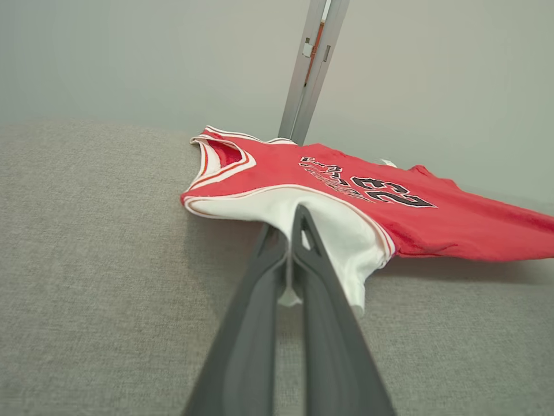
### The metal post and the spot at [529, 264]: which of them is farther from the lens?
the metal post

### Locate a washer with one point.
washer not visible

